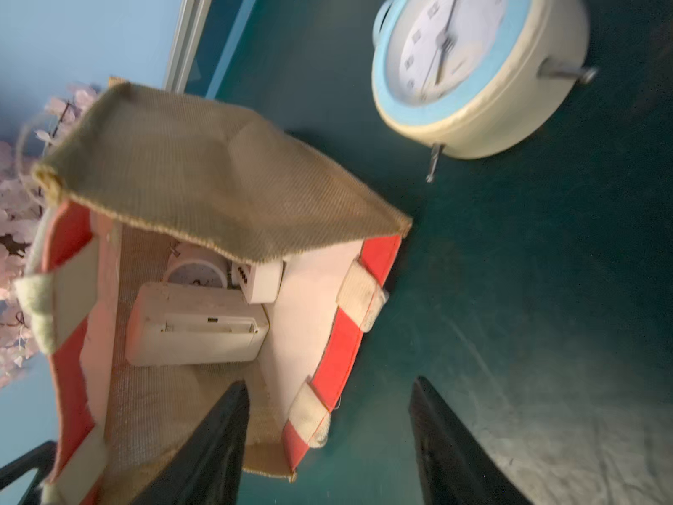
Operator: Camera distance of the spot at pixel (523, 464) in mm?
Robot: Around 150 mm.
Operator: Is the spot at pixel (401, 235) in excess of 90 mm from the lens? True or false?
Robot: True.
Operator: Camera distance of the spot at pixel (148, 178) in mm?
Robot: Around 134 mm.
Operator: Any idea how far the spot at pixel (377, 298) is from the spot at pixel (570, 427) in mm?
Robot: Around 110 mm.
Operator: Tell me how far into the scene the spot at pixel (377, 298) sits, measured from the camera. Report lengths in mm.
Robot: Around 201 mm.
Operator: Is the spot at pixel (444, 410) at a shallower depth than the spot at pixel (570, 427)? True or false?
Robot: True.
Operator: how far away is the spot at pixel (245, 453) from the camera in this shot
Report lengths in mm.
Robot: Around 260 mm.
